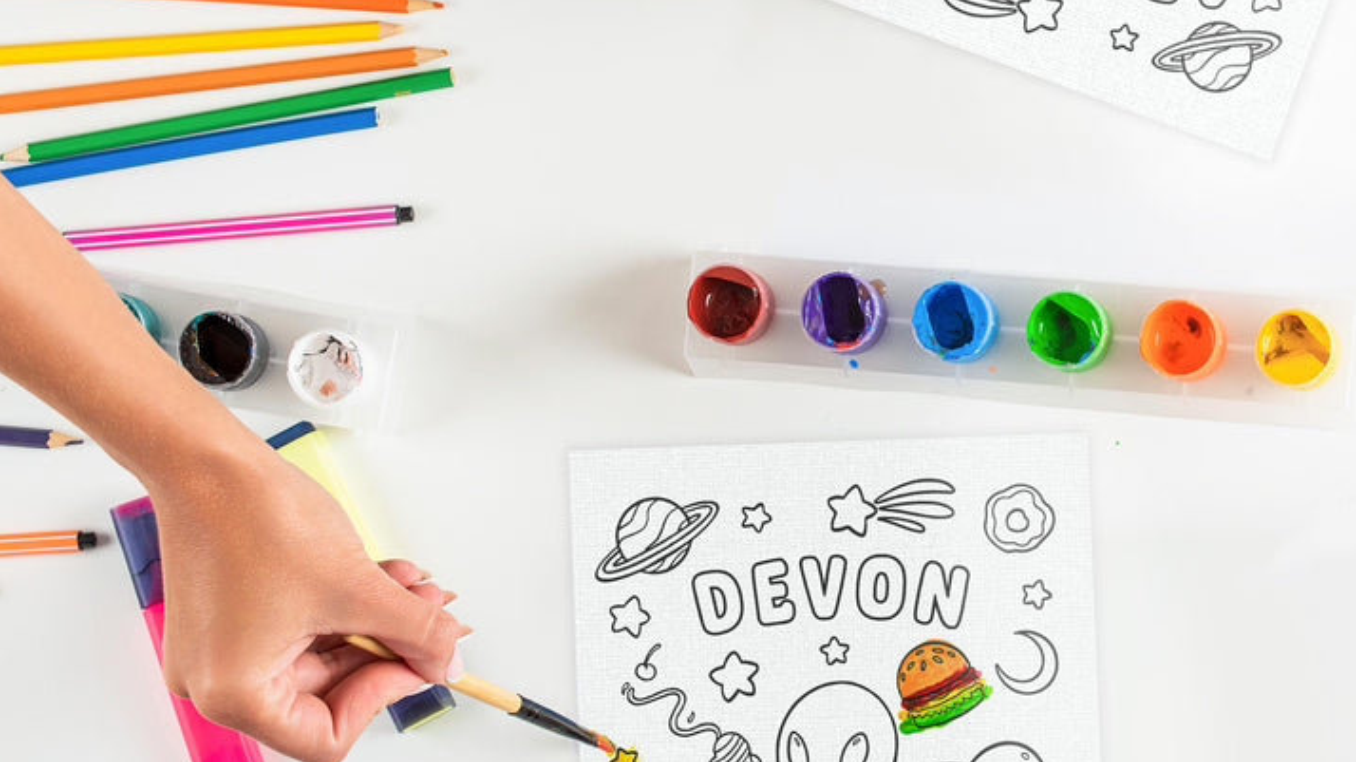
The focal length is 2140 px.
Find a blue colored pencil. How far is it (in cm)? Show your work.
Pixel: (192, 147)
Edge pixels: (6, 177), (375, 116)
Size in pixels = sqrt((375 - 6)^2 + (177 - 116)^2) = 374 px
Real size ≈ 14.5 cm
Depth = focal length * real size / size in pixels = 2140 * 14.5 / 374 = 83.0 cm
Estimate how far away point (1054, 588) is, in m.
0.80
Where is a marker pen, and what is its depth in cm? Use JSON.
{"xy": [204, 736], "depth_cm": 81.7}
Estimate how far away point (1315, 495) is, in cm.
78.8
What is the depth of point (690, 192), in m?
0.81
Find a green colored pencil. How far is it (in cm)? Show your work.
Pixel: (234, 118)
Edge pixels: (2, 160), (454, 76)
Size in pixels = sqrt((454 - 2)^2 + (160 - 76)^2) = 460 px
Real size ≈ 17.8 cm
Depth = focal length * real size / size in pixels = 2140 * 17.8 / 460 = 82.8 cm
